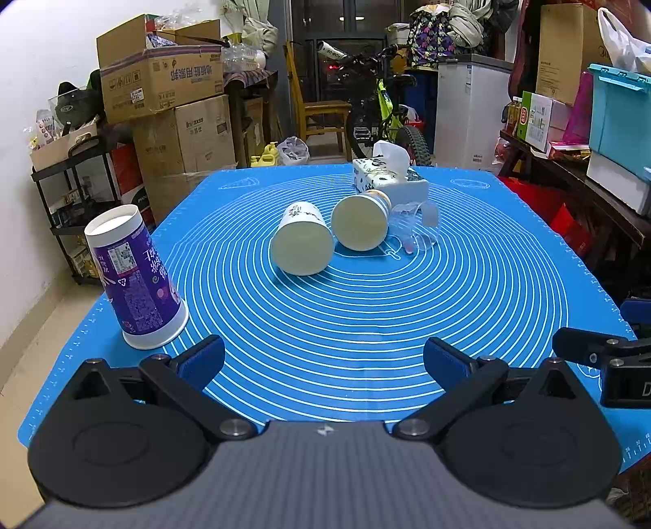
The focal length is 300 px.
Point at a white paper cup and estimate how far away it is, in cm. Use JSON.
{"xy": [301, 243], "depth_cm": 31.8}
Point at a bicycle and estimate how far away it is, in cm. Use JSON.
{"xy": [371, 96], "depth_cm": 143.9}
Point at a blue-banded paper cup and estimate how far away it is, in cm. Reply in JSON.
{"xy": [147, 305], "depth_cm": 23.7}
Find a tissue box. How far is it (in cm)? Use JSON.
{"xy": [371, 173], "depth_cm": 46.2}
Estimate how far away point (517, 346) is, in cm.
24.0
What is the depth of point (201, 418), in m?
0.06
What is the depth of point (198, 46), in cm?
85.3
